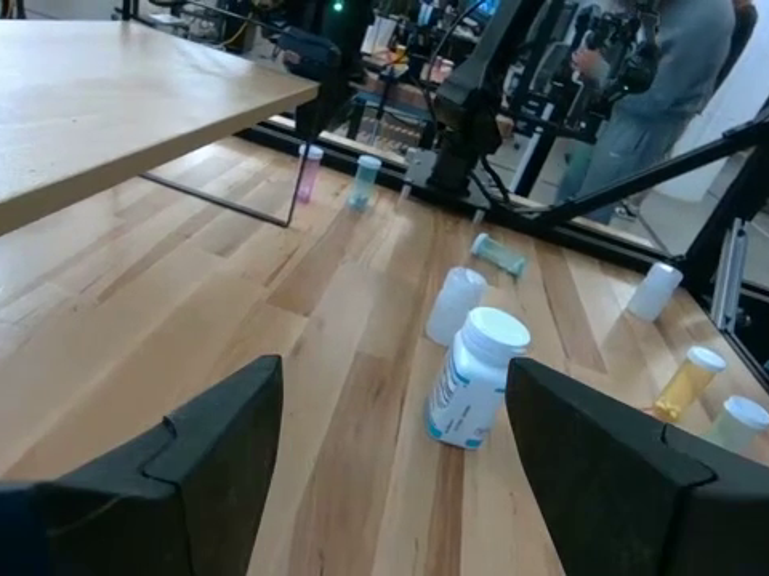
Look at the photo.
Q: Lateral offset, tool tip to the white jar seen at (491, 338), in centimeters? Roughly is fine. Answer in JSON. Use signs: + is right.
A: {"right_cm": 7}
Q: How far do I shift left or right to line up with the white cap seen at (744, 408), in centimeters? Roughly is fine. Answer in JSON. Count right as positive.
A: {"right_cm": 26}
Q: How far does the hand have to reach forward to get level with the white cap seen at (744, 408), in centimeters? Roughly is fine. Answer in JSON.
A: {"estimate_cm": 21}
Q: State the up/down offset of the white cap seen at (744, 408) from the gripper's pointing line in the gripper's own frame. Use centimeters. Roughly is fine. Answer in JSON. Positive means down.
A: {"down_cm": 14}
